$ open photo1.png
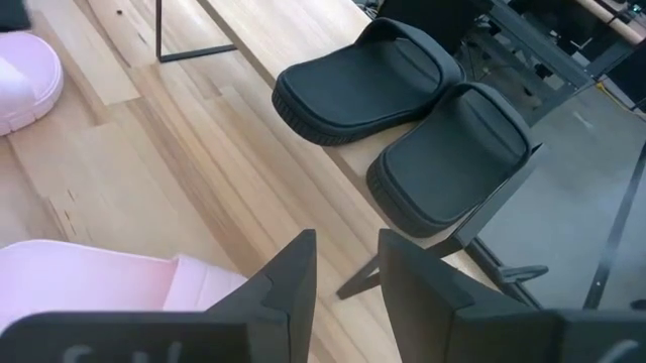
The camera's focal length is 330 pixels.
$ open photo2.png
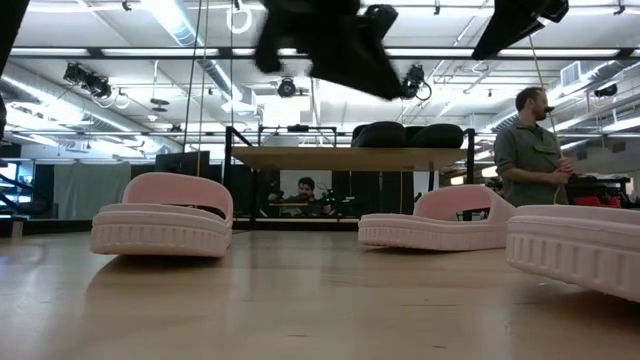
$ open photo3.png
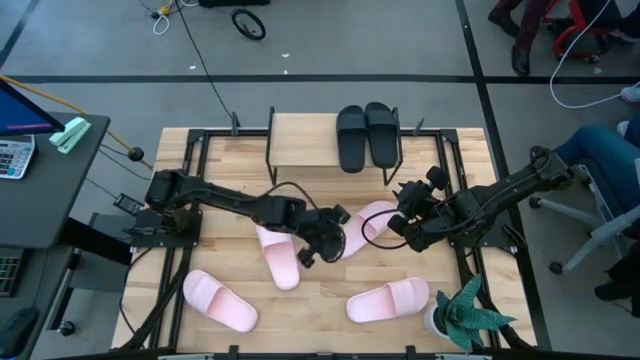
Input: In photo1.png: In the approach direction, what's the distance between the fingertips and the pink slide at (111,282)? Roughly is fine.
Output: I'd say 140 mm.
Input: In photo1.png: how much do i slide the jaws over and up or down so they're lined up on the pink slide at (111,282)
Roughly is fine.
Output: Adjust 195 mm left and 127 mm down.
